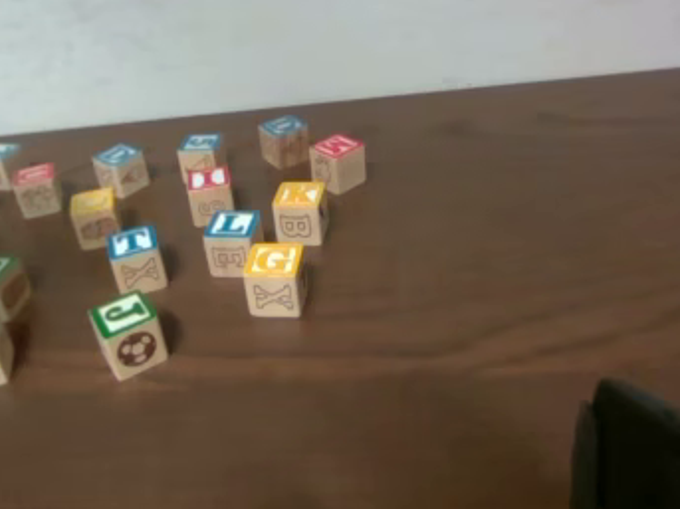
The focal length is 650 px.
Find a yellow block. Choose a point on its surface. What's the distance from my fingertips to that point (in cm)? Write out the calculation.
Where the fingertips would meet: at (244, 451), depth: about 9.5 cm
Yellow block: at (276, 258), depth: about 35.5 cm
Ahead = object depth - fingertip depth = 35.5 - 9.5 = 26.0 cm
Right of the fingertips: about 1.7 cm
Down from the fingertips: about -1.1 cm
Straight-line distance = sqrt(ahead^2 + right^2 + down^2) = sqrt(26.0^2 + 1.7^2 + (-1.1)^2) = 26.1 cm
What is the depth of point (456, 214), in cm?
42.1
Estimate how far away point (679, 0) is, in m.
0.54
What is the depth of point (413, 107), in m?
0.57
